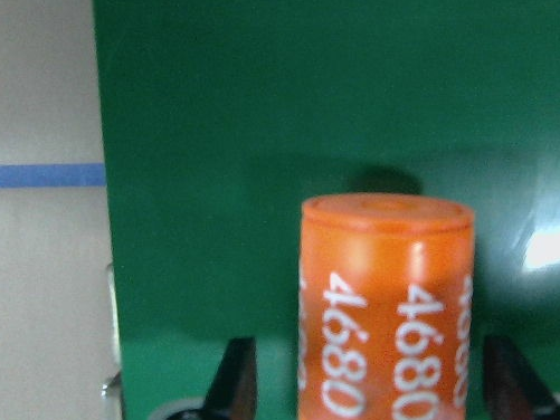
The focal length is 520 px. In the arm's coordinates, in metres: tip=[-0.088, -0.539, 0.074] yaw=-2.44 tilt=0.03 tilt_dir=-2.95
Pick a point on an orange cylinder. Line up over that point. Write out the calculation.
Orange cylinder: pixel (387, 314)
Going straight down, the gripper lands at: (373, 355)
Gap right in the picture ~ -0.001 m
Gap up in the picture ~ 0.027 m
Picture right, in the arm's axes = (cos(yaw), sin(yaw)) = (cos(-2.44), sin(-2.44)) = (-0.764, -0.645)
Picture up, in the arm's axes = (-sin(yaw), cos(yaw)) = (0.645, -0.764)
Move = gap right * picture right + gap up * picture up = -0.001 * (-0.764, -0.645) + 0.027 * (0.645, -0.764) = (0.018, -0.020) m
New position = tip + move = (-0.088, -0.539) + (0.018, -0.020) = (-0.070, -0.559) m
Length of the move = sqrt(0.018**2 + (-0.020)**2) = 0.027 m
Lined up to begin with (within 0.02 m)? 0.027 >= 0.02, so no
